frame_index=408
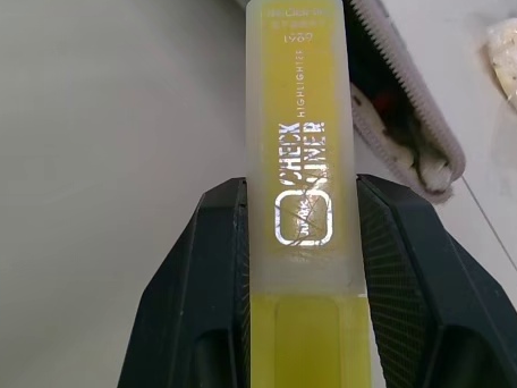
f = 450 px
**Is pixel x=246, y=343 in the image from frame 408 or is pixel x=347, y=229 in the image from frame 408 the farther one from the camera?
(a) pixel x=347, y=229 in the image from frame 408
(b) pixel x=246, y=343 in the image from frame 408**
(a)

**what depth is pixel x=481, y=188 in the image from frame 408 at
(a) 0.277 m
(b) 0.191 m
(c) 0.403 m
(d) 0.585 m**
(a)

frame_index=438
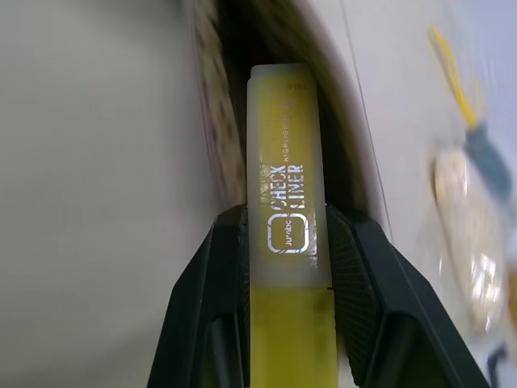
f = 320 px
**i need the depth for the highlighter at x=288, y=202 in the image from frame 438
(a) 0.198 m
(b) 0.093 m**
(b)

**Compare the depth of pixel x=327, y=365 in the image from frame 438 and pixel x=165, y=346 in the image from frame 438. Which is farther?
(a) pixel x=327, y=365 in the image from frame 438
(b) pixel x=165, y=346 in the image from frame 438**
(a)

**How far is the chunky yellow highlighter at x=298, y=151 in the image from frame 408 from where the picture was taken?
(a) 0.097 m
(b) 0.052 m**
(a)

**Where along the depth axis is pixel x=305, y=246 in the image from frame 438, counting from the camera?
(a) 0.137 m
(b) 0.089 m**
(b)

